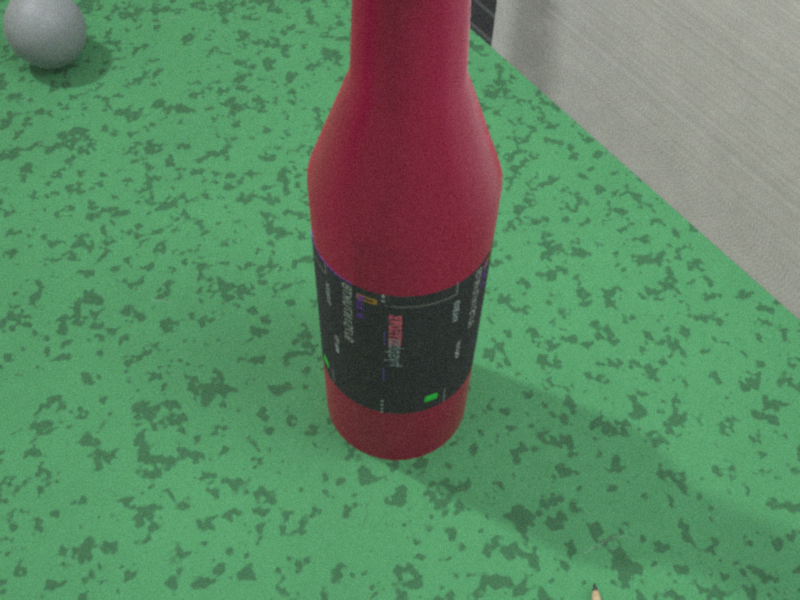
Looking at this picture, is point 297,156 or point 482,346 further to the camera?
point 297,156

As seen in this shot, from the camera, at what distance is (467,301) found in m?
0.291

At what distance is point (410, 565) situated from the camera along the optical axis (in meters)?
0.342

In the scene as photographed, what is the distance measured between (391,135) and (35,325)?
0.239 m

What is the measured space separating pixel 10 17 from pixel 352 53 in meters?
0.323

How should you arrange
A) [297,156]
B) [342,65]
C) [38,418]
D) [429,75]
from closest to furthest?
[429,75] < [38,418] < [297,156] < [342,65]

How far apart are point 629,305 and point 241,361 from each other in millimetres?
180

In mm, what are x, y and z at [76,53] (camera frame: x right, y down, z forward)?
(-179, -136, 493)

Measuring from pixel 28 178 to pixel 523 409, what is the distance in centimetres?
27.6

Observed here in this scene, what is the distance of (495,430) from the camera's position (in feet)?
1.234

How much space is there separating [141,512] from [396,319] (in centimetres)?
14.4

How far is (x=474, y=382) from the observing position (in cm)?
39.0

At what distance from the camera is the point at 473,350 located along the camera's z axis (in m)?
0.334

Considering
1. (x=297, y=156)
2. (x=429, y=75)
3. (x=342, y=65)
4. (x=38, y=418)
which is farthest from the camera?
(x=342, y=65)

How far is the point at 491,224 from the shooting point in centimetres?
27.1

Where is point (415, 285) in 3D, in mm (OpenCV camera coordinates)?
(5, -4, 270)

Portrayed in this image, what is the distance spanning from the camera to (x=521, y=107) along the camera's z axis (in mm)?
493

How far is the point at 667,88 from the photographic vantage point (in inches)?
33.39

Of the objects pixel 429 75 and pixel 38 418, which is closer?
pixel 429 75

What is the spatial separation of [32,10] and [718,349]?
1.268 feet

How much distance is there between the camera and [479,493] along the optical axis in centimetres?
35.9

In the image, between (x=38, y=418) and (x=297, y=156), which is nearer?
(x=38, y=418)

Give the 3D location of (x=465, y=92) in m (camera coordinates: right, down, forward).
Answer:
(0.018, -0.056, 0.239)
